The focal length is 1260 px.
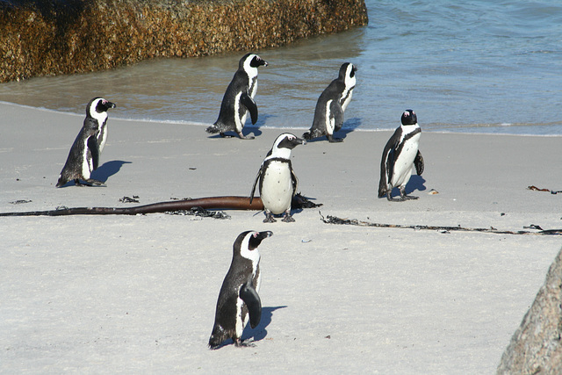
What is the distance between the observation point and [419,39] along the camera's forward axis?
3119 cm

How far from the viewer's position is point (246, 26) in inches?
1121

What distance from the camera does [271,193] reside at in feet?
27.8

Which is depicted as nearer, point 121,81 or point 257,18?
point 121,81

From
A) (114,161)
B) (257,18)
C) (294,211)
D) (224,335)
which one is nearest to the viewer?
(224,335)

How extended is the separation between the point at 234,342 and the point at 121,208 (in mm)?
3539

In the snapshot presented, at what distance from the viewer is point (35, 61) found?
74.2 feet

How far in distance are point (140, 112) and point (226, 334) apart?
1277cm

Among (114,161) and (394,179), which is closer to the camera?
(394,179)

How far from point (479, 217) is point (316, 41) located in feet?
77.8

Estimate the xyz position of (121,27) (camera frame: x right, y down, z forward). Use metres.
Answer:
(-3.13, -3.14, 24.84)

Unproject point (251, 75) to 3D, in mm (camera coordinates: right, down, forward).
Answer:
(-377, -1429, 16187)

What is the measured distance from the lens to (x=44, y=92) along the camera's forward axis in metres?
20.0

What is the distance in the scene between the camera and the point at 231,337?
4941 mm

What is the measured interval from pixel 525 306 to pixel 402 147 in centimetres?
457

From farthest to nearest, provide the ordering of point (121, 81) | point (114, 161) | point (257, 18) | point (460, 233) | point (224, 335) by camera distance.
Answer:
point (257, 18) > point (121, 81) > point (114, 161) > point (460, 233) > point (224, 335)

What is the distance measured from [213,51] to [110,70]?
3.76m

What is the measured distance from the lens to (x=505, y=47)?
91.6ft

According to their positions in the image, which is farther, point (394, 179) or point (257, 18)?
point (257, 18)

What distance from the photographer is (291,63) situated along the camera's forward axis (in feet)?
84.2

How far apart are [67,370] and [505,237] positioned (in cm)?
341

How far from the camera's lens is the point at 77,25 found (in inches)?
922

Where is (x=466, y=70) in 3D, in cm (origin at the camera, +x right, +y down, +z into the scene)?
(341, -214, 2317)
